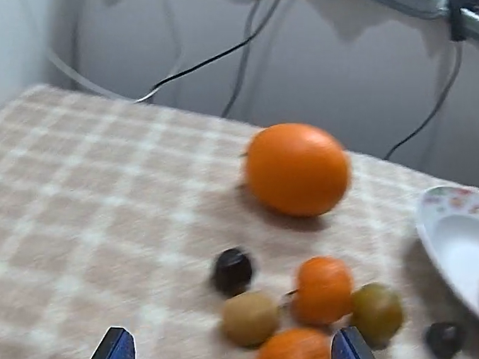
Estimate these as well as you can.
In real life, the one that is shorter in length out of the large orange at (295, 166) and the dark fruit at (232, 268) is the dark fruit.
If the dark fruit at (232, 268) were picked up and set down at the flowered plate at (459, 226), it would have traveled across the image to the right.
The way the large orange at (295, 166) must go, vertically in the frame, to land at the dark fruit at (232, 268) is down.
If the robot picked up the flowered plate at (459, 226), it would carry it to the large orange at (295, 166) by moving it to the left in the frame.
The way the flowered plate at (459, 226) must go, vertically in the frame, to land at the large orange at (295, 166) is up.
